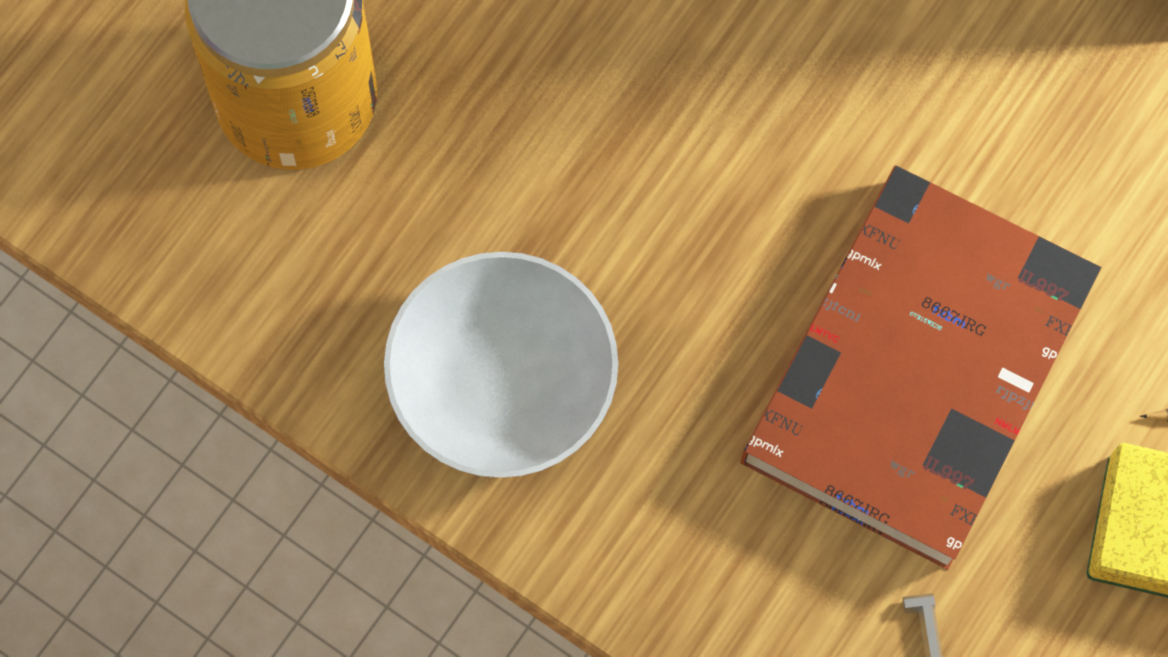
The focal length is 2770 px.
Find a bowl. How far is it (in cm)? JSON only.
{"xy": [501, 364], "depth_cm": 146.9}
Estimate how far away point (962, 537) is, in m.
1.421
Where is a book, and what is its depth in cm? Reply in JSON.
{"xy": [921, 367], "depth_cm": 144.6}
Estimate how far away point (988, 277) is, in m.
1.460
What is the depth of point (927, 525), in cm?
142.3
